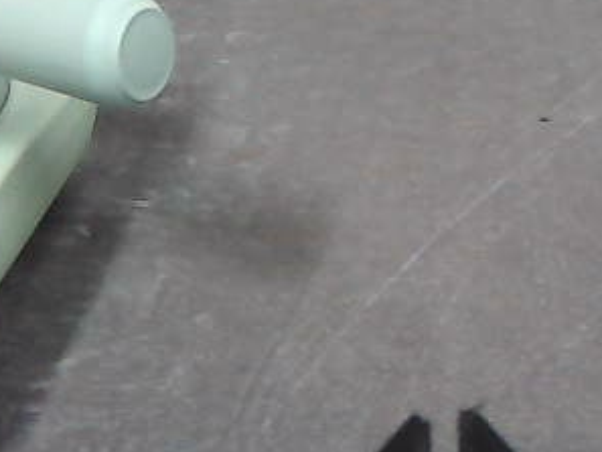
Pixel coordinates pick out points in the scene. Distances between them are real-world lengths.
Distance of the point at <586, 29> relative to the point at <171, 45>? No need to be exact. Best guess: 35 centimeters.
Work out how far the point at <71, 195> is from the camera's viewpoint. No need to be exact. I'd say 40 centimeters.
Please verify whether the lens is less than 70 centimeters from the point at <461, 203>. yes
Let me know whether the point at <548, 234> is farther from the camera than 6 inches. yes
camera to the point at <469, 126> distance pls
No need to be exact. About 44 centimeters.
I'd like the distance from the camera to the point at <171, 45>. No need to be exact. Roughly 26 centimeters.
